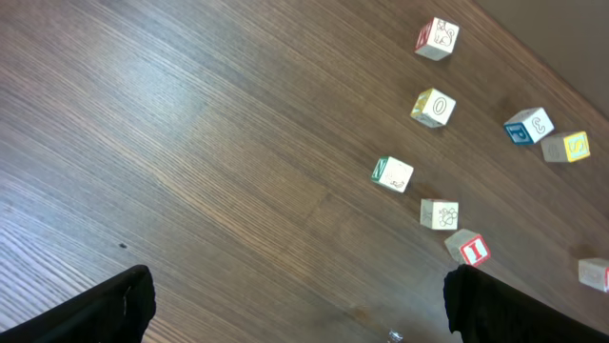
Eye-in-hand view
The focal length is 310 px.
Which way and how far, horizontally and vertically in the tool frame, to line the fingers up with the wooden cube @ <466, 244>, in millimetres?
It's 180 mm to the right and 151 mm down in the gripper's frame.
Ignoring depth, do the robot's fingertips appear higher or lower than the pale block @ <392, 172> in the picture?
In the picture, the robot's fingertips appear lower than the pale block @ <392, 172>.
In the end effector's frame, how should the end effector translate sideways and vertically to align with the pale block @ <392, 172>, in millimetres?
To line the gripper up with the pale block @ <392, 172> in its own frame, it should move 93 mm to the right and 74 mm down.
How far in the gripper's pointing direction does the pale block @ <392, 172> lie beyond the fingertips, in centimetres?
22.5 cm in the pointing direction.
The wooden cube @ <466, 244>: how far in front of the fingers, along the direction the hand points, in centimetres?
20.2 cm from the fingertips.
